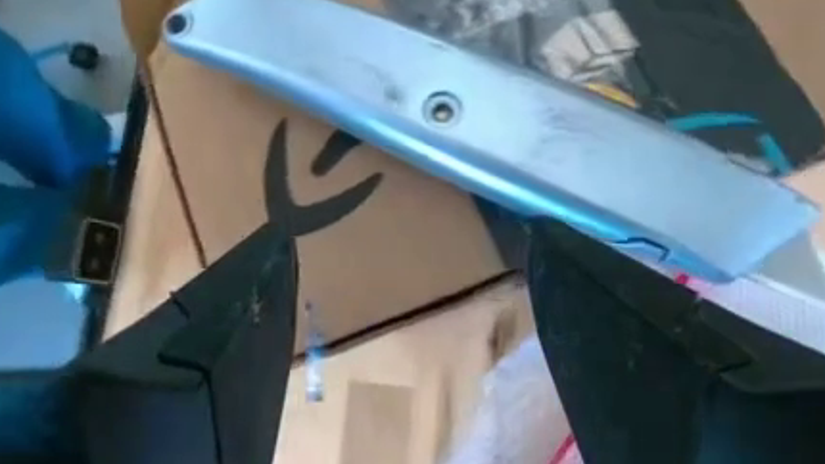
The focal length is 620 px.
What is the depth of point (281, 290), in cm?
8.9
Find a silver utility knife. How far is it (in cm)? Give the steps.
Location: (509, 133)
Opposite edges: (465, 188), (510, 66)
Span in pixels = √((510 - 465)² + (188 - 66)²) = 130 px
Actual span ≈ 3.2 cm
Depth = focal length · actual span / span in pixels = 620 · 3.2 / 130 = 15.3 cm
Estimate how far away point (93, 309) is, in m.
0.457
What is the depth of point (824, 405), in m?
0.048
